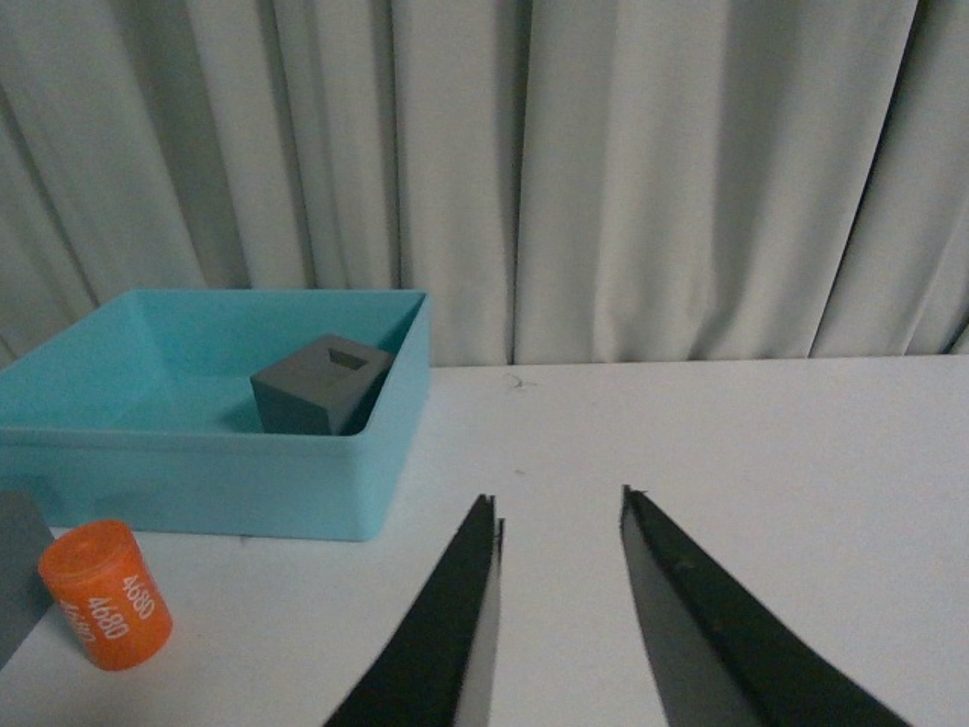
I need the length of the cylinder located at x=93, y=568. Answer in centimetres. A rough figure will do. Just the number. 9
Tell me how far into the scene the cylinder located at x=93, y=568 sits, measured from the camera. Answer in centimetres. A rough figure will do. Just the number. 32
What depth does the camera see the blue box located at x=129, y=417 at, in centimetres? A rough figure will do. Just the number. 59
